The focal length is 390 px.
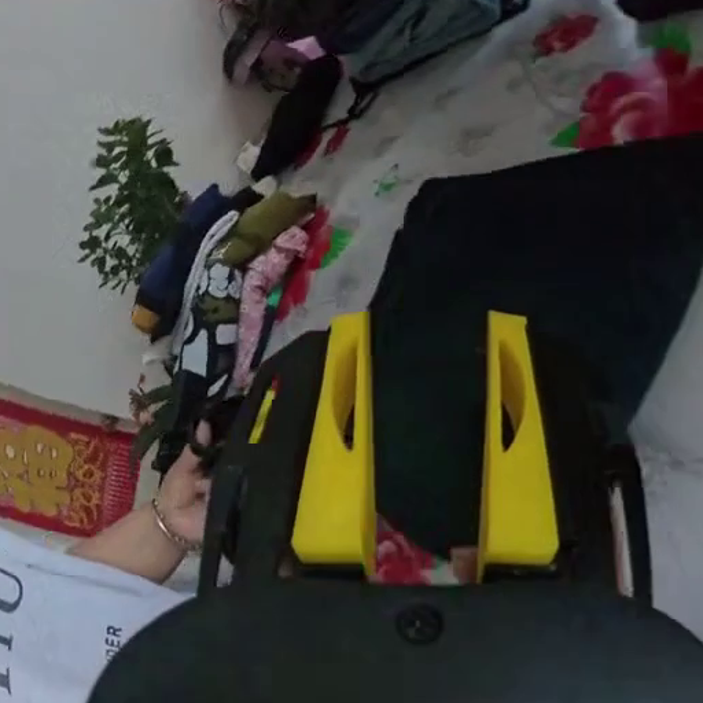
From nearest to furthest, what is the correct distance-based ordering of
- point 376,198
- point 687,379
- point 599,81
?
point 687,379 < point 599,81 < point 376,198

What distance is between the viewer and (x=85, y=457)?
1.756 meters

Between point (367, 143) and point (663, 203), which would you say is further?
point (367, 143)

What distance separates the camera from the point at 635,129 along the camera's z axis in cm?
23.8

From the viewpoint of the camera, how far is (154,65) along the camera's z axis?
41.80 inches

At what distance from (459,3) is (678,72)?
367 millimetres

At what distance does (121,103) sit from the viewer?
3.521 feet

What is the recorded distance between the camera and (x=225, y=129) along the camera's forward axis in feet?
4.197

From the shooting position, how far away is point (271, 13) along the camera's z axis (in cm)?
47.4

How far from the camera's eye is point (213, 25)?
1.072m

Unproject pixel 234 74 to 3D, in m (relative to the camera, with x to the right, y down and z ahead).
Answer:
(-0.449, -0.959, 1.134)

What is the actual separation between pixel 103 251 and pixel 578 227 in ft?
3.689

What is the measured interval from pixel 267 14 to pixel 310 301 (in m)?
0.492

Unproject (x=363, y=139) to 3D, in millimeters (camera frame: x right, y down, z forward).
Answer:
(13, -399, 664)

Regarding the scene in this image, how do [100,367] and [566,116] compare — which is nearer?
[566,116]

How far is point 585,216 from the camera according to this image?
0.247 m

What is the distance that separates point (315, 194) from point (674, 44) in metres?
0.644

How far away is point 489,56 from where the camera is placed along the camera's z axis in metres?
0.429

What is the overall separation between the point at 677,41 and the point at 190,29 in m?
1.519

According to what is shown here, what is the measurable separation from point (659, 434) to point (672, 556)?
7.5cm

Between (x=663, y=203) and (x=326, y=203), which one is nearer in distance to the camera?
(x=663, y=203)

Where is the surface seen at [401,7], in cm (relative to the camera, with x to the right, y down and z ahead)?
(5.9, -53.3, 45.2)

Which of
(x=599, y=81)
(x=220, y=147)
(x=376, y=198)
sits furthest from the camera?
(x=220, y=147)
